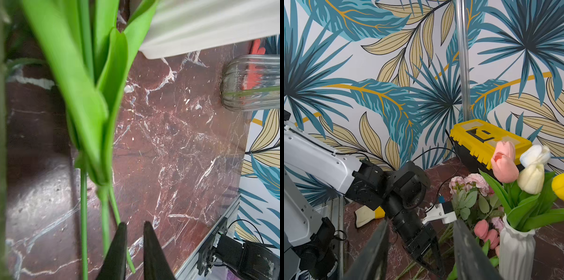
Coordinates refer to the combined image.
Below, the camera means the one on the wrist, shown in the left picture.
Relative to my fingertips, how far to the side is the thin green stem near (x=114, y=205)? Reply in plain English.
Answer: Maybe 0.021 m to the left.
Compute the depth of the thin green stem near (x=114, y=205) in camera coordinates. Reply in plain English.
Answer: That's 0.162 m.
